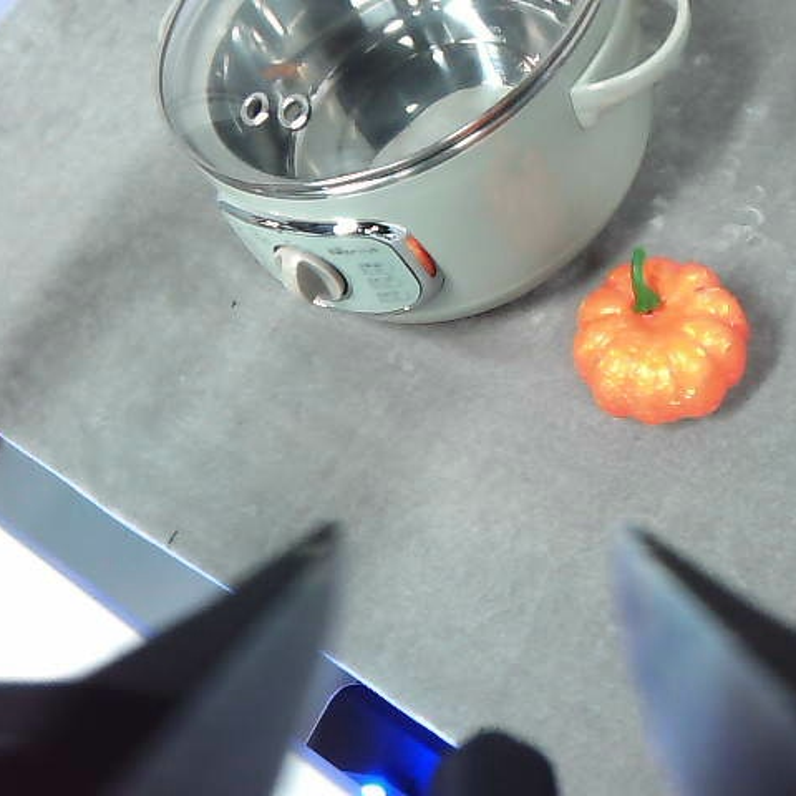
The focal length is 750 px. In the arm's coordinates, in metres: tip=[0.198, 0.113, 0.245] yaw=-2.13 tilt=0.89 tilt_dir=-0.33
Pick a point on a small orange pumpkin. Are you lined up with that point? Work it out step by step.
Small orange pumpkin: pixel (660, 340)
Spot straight below the gripper: (618, 692)
Error right in the picture ≈ 0.036 m
Error up in the picture ≈ 0.142 m
Picture right, in the arm's axes = (cos(yaw), sin(yaw)) = (cos(-2.13), sin(-2.13)) = (-0.531, -0.848)
Picture up, in the arm's axes = (-sin(yaw), cos(yaw)) = (0.848, -0.531)
Move = error right * picture right + error up * picture up = 0.036 * (-0.531, -0.848) + 0.142 * (0.848, -0.531) = (0.101, -0.106) m
New position = tip + move = (0.198, 0.113) + (0.101, -0.106) = (0.299, 0.007) m
Length of the move = sqrt(0.101^2 + (-0.106)^2) = 0.146 m
Lined up (within 0.02 m)? 0.146 >= 0.02, so no
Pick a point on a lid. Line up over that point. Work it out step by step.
Lid: pixel (289, 95)
Spot straight below the gripper: (618, 692)
Error right in the picture ≈ -0.169 m
Error up in the picture ≈ 0.345 m
Picture right, in the arm's axes = (cos(yaw), sin(yaw)) = (cos(-2.13), sin(-2.13)) = (-0.531, -0.848)
Picture up, in the arm's axes = (-sin(yaw), cos(yaw)) = (0.848, -0.531)
Move = error right * picture right + error up * picture up = -0.169 * (-0.531, -0.848) + 0.345 * (0.848, -0.531) = (0.382, -0.040) m
New position = tip + move = (0.198, 0.113) + (0.382, -0.040) = (0.580, 0.073) m
Length of the move = sqrt(0.382^2 + (-0.040)^2) = 0.384 m
Already lined up (within 0.02 m)? 0.384 >= 0.02, so no
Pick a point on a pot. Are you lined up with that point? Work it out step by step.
Pot: pixel (410, 156)
Spot straight below the gripper: (618, 692)
Error right in the picture ≈ -0.056 m
Error up in the picture ≈ 0.195 m
Picture right, in the arm's axes = (cos(yaw), sin(yaw)) = (cos(-2.13), sin(-2.13)) = (-0.531, -0.848)
Picture up, in the arm's axes = (-sin(yaw), cos(yaw)) = (0.848, -0.531)
Move = error right * picture right + error up * picture up = -0.056 * (-0.531, -0.848) + 0.195 * (0.848, -0.531) = (0.195, -0.056) m
New position = tip + move = (0.198, 0.113) + (0.195, -0.056) = (0.393, 0.057) m
Length of the move = sqrt(0.195^2 + (-0.056)^2) = 0.203 m
Lined up (within 0.02 m)? 0.203 >= 0.02, so no
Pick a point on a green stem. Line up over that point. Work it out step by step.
Green stem: pixel (645, 299)
Spot straight below the gripper: (618, 692)
Error right in the picture ≈ 0.032 m
Error up in the picture ≈ 0.163 m
Picture right, in the arm's axes = (cos(yaw), sin(yaw)) = (cos(-2.13), sin(-2.13)) = (-0.531, -0.848)
Picture up, in the arm's axes = (-sin(yaw), cos(yaw)) = (0.848, -0.531)
Move = error right * picture right + error up * picture up = 0.032 * (-0.531, -0.848) + 0.163 * (0.848, -0.531) = (0.121, -0.114) m
New position = tip + move = (0.198, 0.113) + (0.121, -0.114) = (0.319, -0.001) m
Length of the move = sqrt(0.121^2 + (-0.114)^2) = 0.166 m
Already lined up (within 0.02 m)? 0.166 >= 0.02, so no
